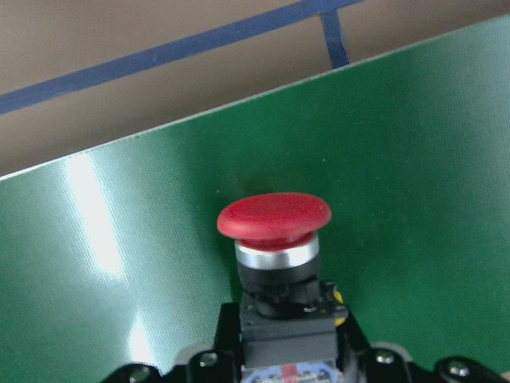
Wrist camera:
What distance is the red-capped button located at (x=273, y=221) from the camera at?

0.131 meters from the camera.

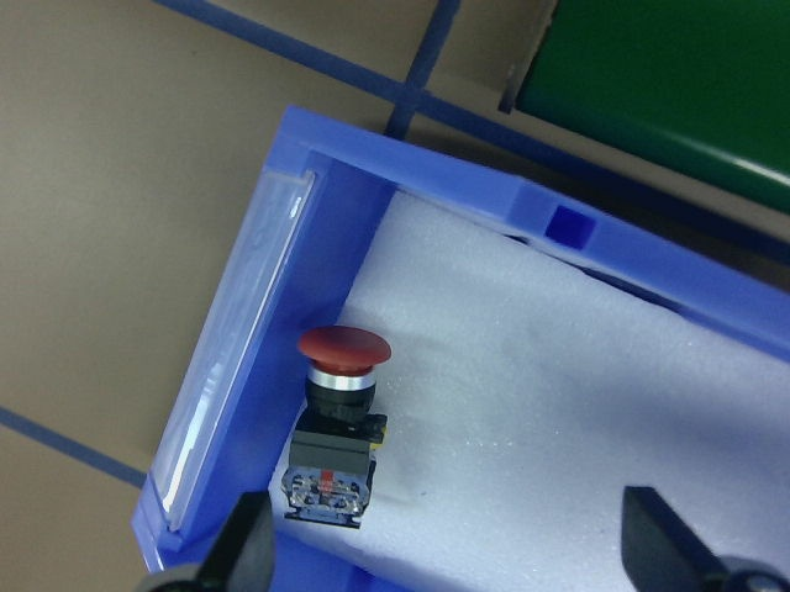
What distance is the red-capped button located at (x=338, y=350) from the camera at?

0.228 meters from the camera.

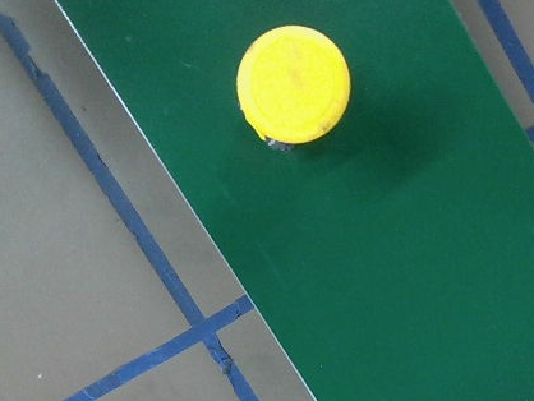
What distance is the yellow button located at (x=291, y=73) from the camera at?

0.206 meters from the camera.

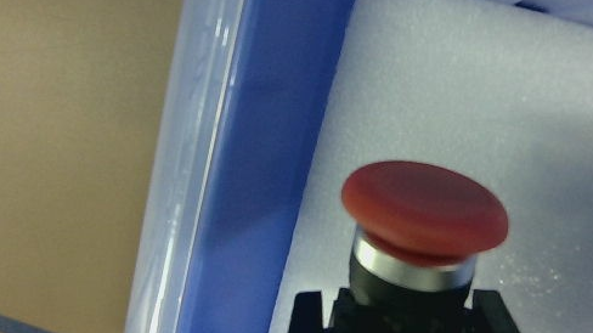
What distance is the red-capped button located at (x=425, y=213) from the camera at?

0.135 meters from the camera.

